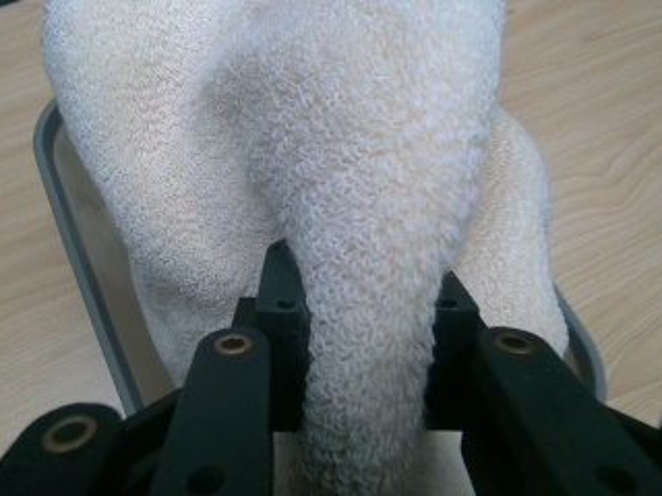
Prompt: How big is the depth gap between point column 32, row 193 and point column 104, row 416? Measure in centimeters.
Response: 23.9 centimeters

Prompt: From the camera, how far is point column 598, row 52? Measure in centimeters.
Response: 38.3 centimeters

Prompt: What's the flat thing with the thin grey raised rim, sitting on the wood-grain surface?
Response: A tray

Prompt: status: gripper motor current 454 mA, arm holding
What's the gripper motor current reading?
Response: The gripper motor current is 454 mA.

Prompt: What's the z-distance of point column 555, row 184 from the camera? Measure in centimeters.
Response: 33.8 centimeters

Prompt: Tell me the distance from the viewpoint to the towel near column 371, row 311. Measure in centimeters.
Response: 7.4 centimeters

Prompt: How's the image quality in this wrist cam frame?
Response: It's a bit soft and low-res, but evenly lit and clear enough to make things out.

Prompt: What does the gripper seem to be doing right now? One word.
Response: Grasping

